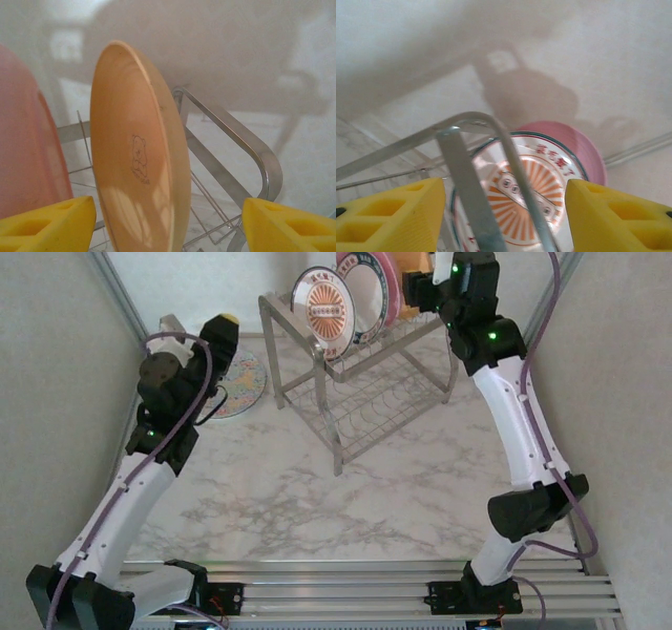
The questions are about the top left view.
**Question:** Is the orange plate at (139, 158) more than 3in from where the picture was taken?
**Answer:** Yep.

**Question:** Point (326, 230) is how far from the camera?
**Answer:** Approximately 6.4cm.

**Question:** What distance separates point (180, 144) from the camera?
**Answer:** Approximately 10.9cm.

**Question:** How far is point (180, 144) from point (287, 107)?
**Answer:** Roughly 32.0cm.

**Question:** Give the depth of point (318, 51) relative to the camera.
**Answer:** 29.3cm from the camera.

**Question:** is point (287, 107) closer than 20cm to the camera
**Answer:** Nope.

